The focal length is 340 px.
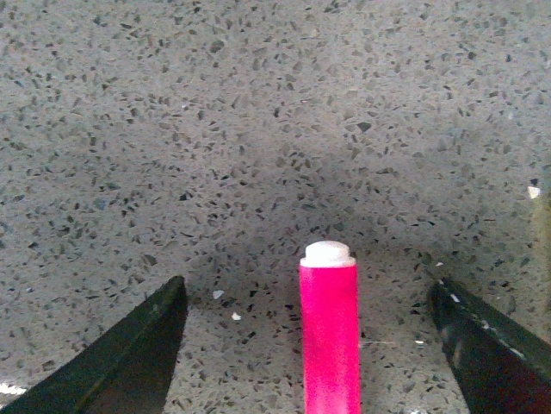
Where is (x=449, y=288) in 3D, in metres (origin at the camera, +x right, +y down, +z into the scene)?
(0.047, 0.021, 0.092)

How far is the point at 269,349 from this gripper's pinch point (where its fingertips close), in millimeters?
21

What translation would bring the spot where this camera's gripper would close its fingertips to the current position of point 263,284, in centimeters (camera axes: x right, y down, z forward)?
(-1.2, -0.1, 0.3)

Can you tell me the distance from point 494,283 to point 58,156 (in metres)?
0.14

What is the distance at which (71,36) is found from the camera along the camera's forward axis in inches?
4.27

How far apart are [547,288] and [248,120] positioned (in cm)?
10.0

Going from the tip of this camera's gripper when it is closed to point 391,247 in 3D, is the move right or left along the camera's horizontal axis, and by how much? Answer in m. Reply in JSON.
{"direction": "right", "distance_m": 0.026}

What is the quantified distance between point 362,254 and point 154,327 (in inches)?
2.36

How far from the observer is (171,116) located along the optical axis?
106 millimetres

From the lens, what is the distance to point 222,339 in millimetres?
104

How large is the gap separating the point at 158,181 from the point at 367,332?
0.08 meters

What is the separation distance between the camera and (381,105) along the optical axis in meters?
0.10

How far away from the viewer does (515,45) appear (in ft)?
0.33

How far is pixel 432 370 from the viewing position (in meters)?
0.10

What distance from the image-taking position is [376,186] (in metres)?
0.10

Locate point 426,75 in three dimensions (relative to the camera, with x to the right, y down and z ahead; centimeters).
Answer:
(4.5, -4.0, 10.1)

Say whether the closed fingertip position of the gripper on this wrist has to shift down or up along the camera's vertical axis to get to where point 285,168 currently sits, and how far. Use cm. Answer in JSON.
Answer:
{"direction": "up", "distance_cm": 3.5}

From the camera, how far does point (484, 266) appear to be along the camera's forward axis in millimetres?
99

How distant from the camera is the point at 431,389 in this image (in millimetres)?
99

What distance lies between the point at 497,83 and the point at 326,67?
0.05 m

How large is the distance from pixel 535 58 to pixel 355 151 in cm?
5.9

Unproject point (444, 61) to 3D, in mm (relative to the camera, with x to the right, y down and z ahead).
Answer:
(50, -44, 101)
